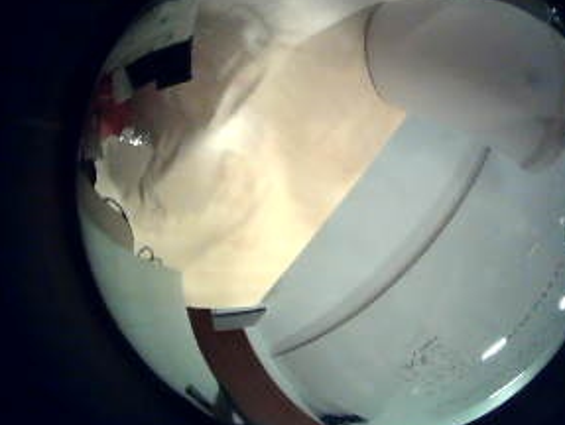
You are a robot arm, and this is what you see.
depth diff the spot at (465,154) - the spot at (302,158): 7.4 cm
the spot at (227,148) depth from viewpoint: 13.5 cm
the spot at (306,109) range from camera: 12.5 cm
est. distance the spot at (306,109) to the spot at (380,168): 62.7 cm
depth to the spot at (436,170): 35.5 cm
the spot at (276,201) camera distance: 19.6 cm
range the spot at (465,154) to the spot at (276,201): 72.4 cm
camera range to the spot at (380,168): 56.4 cm
